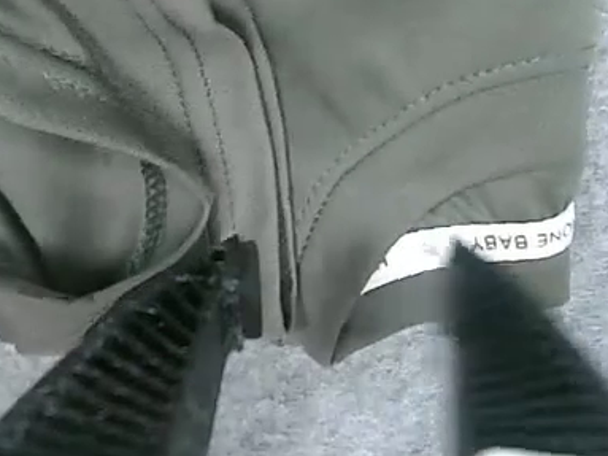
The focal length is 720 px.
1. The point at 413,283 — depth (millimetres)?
Roughly 166 mm.
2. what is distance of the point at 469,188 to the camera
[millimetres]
Depth: 155 mm.
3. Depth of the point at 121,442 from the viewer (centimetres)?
8.8 cm or so.
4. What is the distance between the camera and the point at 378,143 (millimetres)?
Estimated at 155 mm.
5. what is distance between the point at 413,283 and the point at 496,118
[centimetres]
4.2 cm
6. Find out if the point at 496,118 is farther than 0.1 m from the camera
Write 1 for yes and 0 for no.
1
